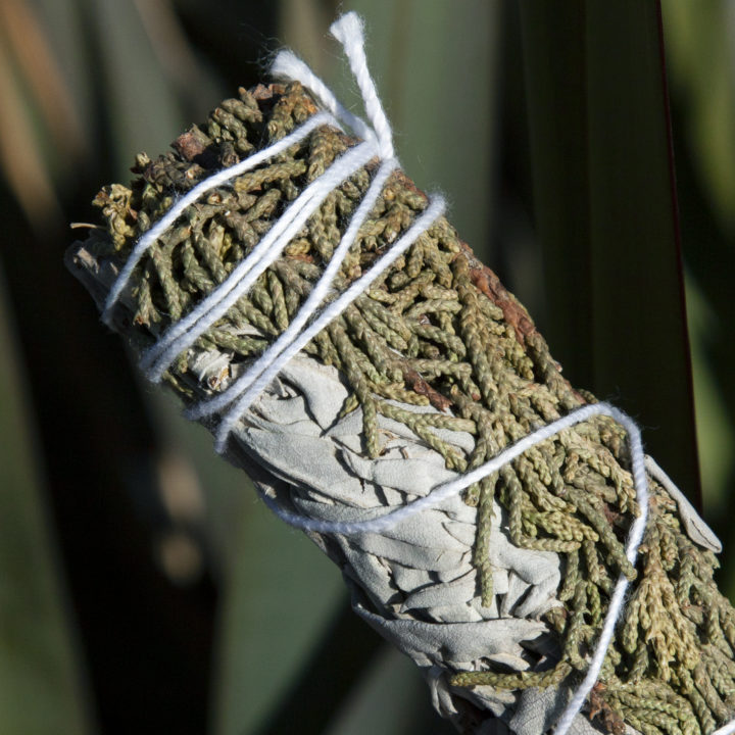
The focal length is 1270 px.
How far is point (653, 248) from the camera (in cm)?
20.0
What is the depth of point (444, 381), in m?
0.15
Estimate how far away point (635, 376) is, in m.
0.21
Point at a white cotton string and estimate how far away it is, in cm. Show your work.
Location: (307, 305)
Edges: (199, 418), (397, 162)
Size in the image = sqrt((397 - 199)**2 + (418 - 162)**2) = 324 px
Actual size ~ 3.6 cm
Depth = focal length * actual size / size in the image = 1270 * 3.6 / 324 = 14.1 cm
